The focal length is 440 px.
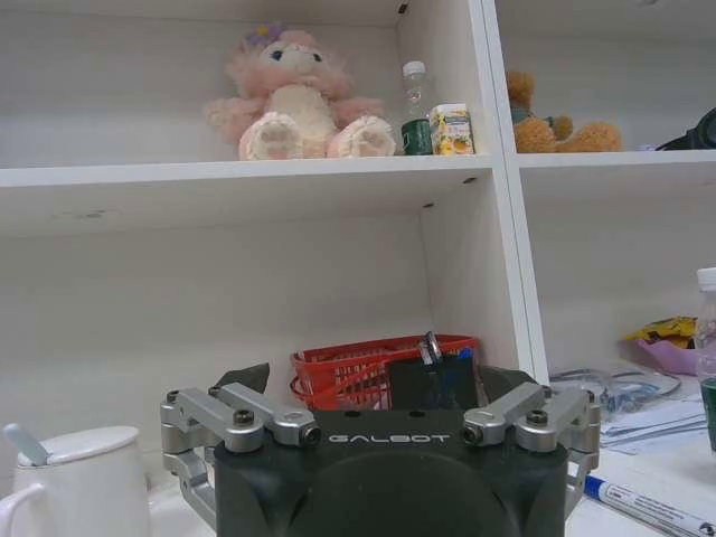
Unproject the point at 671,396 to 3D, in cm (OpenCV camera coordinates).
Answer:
(41.1, 16.0, 55.9)

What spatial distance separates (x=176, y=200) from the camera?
522 mm

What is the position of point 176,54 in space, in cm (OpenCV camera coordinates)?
(-28.0, -34.7, 69.3)

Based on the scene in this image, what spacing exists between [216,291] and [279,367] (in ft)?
0.50

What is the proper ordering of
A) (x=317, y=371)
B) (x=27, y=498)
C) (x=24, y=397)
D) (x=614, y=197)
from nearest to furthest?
(x=27, y=498), (x=317, y=371), (x=24, y=397), (x=614, y=197)

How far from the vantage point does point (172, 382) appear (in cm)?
64.8

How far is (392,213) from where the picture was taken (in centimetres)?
74.6

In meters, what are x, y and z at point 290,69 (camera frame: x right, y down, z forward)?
(-0.086, -0.281, 0.606)

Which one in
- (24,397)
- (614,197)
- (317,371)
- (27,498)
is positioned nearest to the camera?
(27,498)

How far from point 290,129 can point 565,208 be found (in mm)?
591

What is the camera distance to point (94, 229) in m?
0.62

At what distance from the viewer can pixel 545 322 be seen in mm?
806

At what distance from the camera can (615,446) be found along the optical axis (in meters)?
0.45

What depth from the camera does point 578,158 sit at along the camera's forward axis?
1.865ft

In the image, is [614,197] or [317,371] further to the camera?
[614,197]

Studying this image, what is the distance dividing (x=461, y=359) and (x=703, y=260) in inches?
29.67

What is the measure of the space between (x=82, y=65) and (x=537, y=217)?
80.3 cm

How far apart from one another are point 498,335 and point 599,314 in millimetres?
396

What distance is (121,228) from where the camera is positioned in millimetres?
629

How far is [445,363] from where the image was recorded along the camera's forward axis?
0.47 metres

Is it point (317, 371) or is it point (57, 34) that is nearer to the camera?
point (317, 371)

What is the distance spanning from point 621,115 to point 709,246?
1.089 ft

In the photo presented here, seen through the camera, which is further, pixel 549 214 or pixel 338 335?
pixel 549 214
